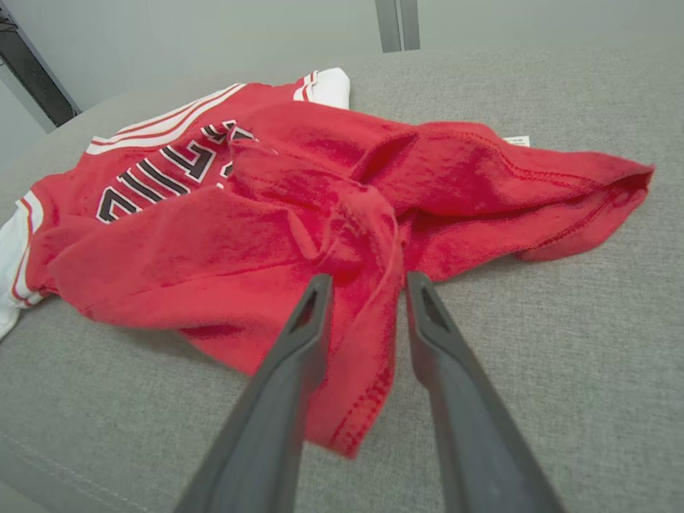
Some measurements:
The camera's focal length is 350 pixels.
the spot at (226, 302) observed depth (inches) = 6
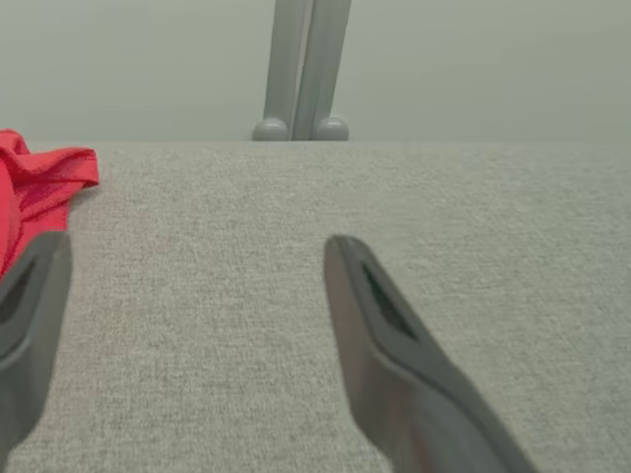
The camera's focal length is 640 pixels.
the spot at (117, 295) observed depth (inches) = 9
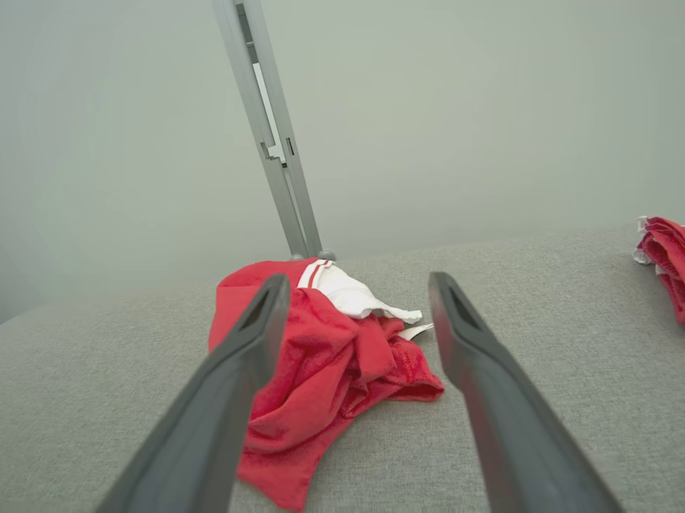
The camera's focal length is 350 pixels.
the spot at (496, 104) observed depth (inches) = 25
